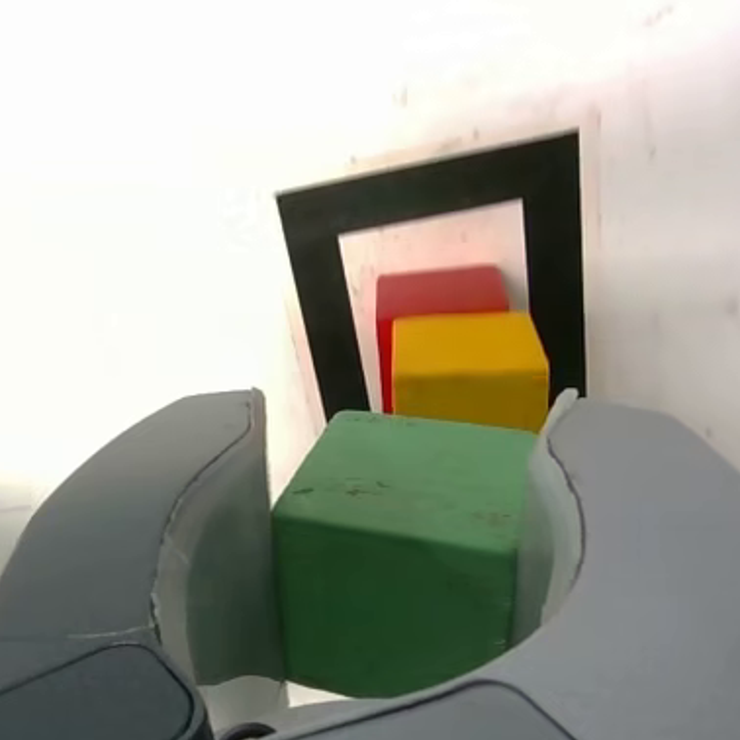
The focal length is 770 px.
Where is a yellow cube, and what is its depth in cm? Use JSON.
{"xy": [466, 367], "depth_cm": 20.5}
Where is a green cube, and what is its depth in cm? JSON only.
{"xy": [396, 519], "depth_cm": 12.1}
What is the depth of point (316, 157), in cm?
24.9
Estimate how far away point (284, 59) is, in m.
0.234
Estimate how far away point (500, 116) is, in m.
0.235
